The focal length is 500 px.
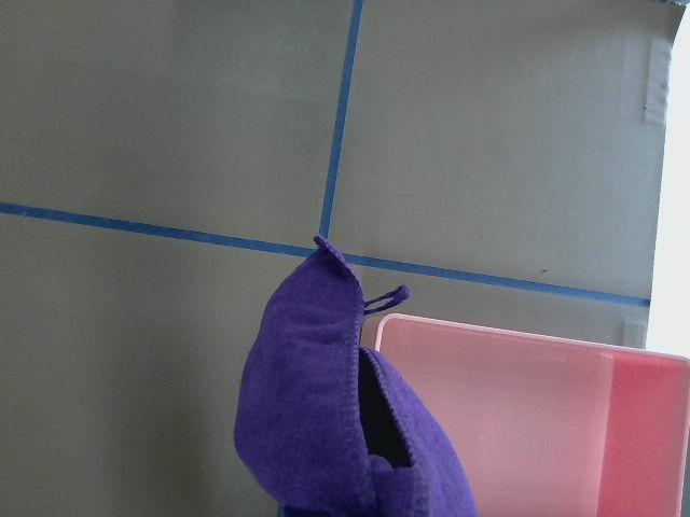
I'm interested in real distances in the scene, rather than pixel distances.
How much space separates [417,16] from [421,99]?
9.5cm

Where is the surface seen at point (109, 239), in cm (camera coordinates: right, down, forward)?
(-23.5, -1.7, 49.5)

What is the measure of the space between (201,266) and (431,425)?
0.341m

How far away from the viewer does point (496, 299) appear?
1.853ft

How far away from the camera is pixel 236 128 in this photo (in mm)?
522

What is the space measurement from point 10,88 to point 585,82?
628 millimetres

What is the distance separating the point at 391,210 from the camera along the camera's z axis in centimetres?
54.8

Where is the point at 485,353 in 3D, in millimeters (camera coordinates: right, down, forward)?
(155, 108, 556)

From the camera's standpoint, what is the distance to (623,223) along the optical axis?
597mm

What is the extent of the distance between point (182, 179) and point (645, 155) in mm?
542

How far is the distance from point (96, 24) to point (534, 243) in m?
0.523

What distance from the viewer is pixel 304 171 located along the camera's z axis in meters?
0.533

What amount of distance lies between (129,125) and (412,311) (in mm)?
352

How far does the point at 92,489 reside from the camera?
47.9 cm

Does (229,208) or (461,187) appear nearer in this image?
(229,208)

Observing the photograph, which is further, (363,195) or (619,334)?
(619,334)

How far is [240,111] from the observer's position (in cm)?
52.4

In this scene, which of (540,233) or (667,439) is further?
(540,233)

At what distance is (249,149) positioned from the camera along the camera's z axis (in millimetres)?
524

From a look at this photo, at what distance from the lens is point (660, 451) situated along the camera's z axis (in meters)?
0.503

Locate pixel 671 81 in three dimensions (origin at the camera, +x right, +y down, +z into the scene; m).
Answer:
(0.405, -0.219, 0.619)
